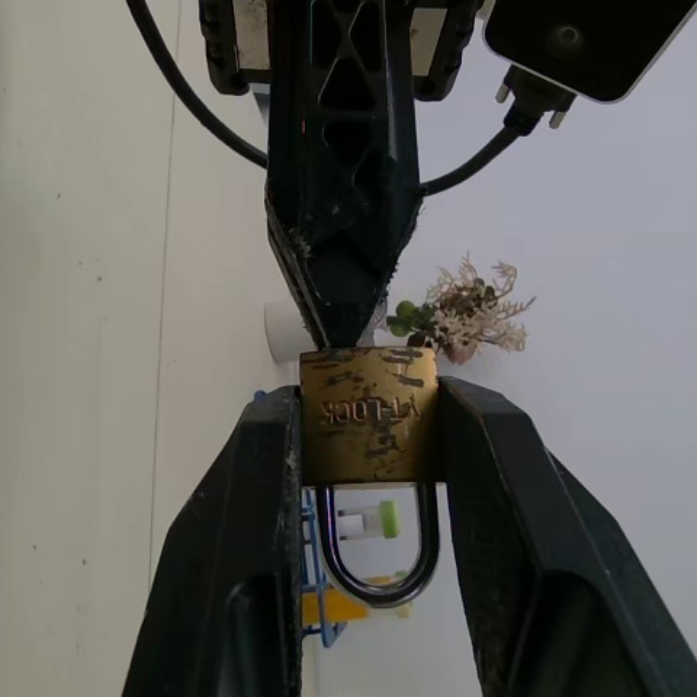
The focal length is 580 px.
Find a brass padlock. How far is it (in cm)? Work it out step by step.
Pixel: (369, 398)
Endpoints: (367, 349), (372, 482)
Apparent size = √((372 − 367)² + (482 − 349)²) = 133 px
Actual size ≈ 2.2 cm
Distance = focal length × actual size / apparent size = 580 × 2.2 / 133 = 9.6 cm
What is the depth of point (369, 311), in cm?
10.2
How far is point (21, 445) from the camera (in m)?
0.22
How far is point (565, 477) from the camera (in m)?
0.07
